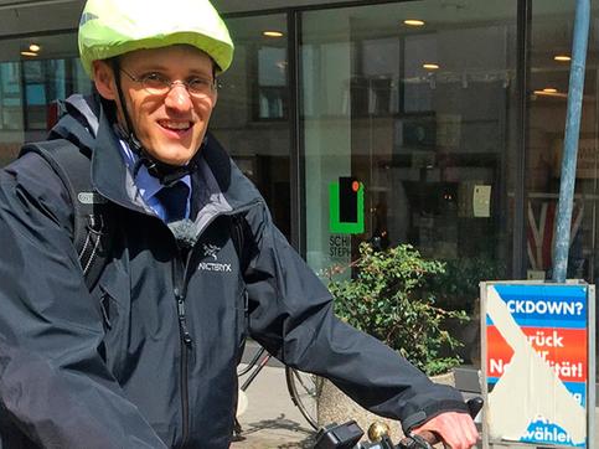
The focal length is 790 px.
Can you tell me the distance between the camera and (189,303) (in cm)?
166

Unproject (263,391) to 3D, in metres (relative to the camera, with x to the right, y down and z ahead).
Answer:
(-0.31, 1.45, 6.87)

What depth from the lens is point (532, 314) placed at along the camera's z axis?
3.75 metres

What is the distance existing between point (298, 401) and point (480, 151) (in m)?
3.03

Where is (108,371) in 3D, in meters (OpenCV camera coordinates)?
(-0.36, 0.27, 1.45)

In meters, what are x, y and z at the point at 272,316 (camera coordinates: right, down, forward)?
(-0.07, 0.23, 1.95)

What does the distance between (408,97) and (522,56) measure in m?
1.20

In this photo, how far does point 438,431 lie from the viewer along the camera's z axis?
1736 millimetres

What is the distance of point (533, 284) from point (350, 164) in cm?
441

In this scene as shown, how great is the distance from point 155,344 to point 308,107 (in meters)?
6.66

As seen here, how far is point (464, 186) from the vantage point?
288 inches

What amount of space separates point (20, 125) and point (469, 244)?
5.77m

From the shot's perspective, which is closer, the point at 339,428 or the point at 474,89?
the point at 339,428

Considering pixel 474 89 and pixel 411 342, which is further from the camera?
pixel 474 89

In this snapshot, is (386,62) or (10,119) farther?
(10,119)

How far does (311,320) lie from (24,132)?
28.3 ft

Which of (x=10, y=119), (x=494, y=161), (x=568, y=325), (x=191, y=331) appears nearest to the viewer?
(x=191, y=331)

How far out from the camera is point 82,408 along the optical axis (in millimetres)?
1359

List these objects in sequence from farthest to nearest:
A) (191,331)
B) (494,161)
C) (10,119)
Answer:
(10,119)
(494,161)
(191,331)

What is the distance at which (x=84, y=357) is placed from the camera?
4.61 feet

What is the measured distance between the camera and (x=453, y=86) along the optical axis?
24.2 feet

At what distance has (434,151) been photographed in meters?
7.51

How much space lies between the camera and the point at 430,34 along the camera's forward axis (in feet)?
24.3
